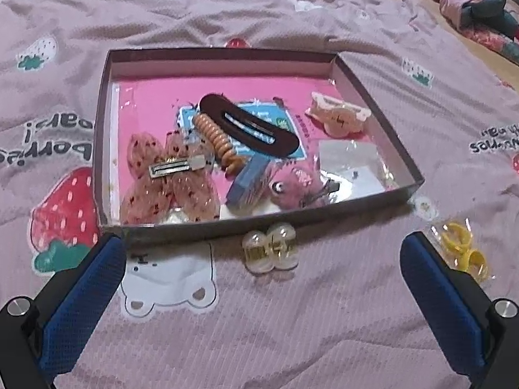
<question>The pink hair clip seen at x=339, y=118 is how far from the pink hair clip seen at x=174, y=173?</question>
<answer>Somewhere around 19.9 centimetres.</answer>
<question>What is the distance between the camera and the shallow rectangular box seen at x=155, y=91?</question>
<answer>I'd estimate 37.5 centimetres.</answer>
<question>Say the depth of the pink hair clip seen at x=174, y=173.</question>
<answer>I'd say 27.2 centimetres.</answer>
